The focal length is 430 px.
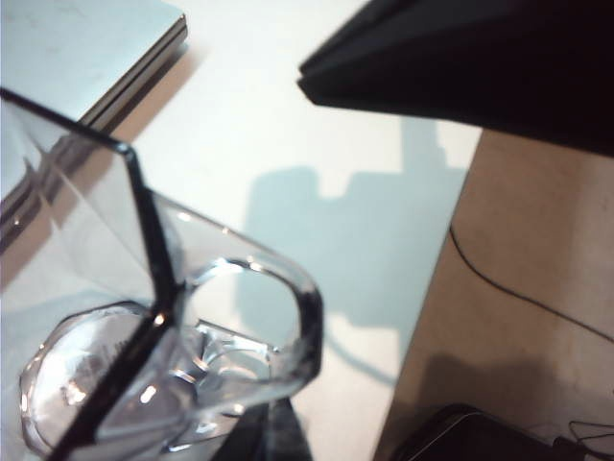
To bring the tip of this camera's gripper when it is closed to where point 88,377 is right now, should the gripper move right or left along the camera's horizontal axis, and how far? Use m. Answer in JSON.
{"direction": "left", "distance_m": 0.072}

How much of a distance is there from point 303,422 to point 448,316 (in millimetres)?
847

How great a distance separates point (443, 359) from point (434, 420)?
0.423 feet

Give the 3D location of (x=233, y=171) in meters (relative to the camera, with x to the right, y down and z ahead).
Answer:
(-0.038, -0.028, 0.205)

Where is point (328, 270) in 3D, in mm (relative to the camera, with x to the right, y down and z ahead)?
(6, 17, 187)

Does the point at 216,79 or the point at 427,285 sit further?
the point at 216,79

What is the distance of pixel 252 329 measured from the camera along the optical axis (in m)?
0.172

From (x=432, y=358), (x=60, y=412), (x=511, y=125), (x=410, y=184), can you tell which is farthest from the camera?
(x=432, y=358)

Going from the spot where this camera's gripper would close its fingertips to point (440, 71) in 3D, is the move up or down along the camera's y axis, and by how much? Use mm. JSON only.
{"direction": "up", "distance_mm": 75}

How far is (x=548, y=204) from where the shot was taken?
1.096 meters

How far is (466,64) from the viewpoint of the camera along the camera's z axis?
0.096 m

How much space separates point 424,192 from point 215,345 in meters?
0.119

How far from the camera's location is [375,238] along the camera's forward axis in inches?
7.73

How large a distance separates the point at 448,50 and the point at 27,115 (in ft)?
0.570

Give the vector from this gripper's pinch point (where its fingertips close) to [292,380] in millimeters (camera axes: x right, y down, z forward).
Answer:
(1, 18, 69)

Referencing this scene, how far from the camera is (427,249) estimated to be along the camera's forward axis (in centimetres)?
19.7

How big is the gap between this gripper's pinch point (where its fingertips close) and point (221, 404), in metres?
0.070

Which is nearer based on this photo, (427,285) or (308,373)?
(308,373)

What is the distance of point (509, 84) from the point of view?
3.82 inches

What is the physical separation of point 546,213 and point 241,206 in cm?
107.4

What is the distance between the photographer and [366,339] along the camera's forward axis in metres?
0.175

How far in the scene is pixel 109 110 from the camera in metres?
0.198

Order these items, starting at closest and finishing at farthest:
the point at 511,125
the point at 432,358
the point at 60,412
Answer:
the point at 511,125, the point at 60,412, the point at 432,358

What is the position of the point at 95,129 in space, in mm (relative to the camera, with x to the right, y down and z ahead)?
(-98, -46, 195)

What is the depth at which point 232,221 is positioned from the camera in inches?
7.60

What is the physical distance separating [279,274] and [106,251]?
72mm

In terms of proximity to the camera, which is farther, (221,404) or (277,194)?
(277,194)
